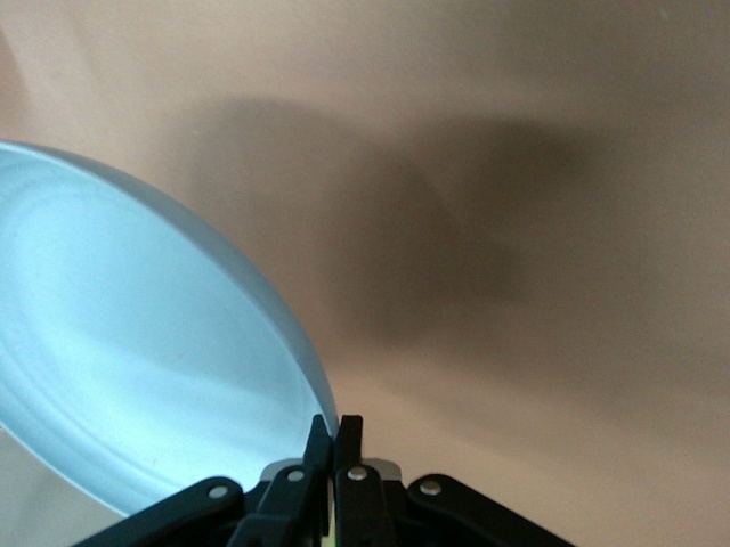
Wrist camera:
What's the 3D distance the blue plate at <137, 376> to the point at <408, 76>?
17.8 cm.
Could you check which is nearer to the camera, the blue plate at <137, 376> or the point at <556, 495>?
The blue plate at <137, 376>.
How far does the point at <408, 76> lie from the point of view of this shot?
19.4 cm.
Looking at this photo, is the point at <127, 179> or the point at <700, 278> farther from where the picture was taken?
The point at <700, 278>.
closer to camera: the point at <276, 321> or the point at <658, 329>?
The point at <276, 321>.
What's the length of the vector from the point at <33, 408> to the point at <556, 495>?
29.3 cm.
